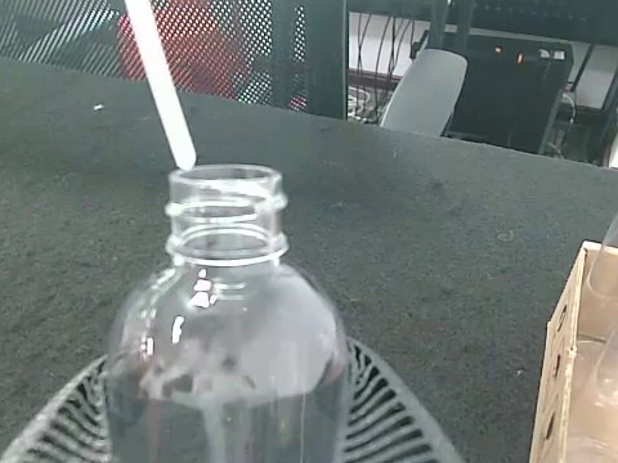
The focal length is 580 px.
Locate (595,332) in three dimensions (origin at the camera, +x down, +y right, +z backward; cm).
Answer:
(4.9, 13.8, -29.5)

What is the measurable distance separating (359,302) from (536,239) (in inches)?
4.56

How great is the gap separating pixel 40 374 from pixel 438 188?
26.2 cm

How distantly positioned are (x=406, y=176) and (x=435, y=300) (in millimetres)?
114

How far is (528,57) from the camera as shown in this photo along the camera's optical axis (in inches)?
64.24

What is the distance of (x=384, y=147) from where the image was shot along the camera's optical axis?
16.95 inches

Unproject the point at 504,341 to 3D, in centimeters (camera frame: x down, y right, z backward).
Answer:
(5.4, 9.4, -29.1)

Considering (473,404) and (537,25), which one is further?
(537,25)

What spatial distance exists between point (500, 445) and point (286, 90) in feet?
1.641

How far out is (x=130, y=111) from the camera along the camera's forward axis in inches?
19.51

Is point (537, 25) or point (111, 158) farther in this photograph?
point (537, 25)

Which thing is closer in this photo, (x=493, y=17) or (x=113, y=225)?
(x=113, y=225)

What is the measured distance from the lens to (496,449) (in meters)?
0.247

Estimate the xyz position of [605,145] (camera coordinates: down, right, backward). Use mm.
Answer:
(-223, 773, -1617)

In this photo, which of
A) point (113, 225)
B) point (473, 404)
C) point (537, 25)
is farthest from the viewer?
point (537, 25)

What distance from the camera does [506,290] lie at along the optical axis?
0.318 m

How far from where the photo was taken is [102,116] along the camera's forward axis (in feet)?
1.602

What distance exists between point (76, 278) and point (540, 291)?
0.829 ft

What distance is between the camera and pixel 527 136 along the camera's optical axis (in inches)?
69.19

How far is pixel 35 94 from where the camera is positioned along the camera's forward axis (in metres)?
0.523

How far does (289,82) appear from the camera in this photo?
66.1cm

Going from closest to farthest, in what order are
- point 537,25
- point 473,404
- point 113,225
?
point 473,404, point 113,225, point 537,25

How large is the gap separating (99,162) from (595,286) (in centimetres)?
33.1
